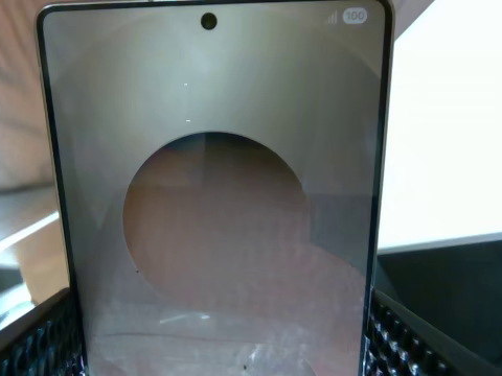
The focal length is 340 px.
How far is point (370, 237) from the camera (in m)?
0.085
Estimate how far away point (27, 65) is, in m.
0.242
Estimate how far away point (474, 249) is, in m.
0.671
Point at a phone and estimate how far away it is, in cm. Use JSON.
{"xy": [217, 97], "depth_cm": 7.9}
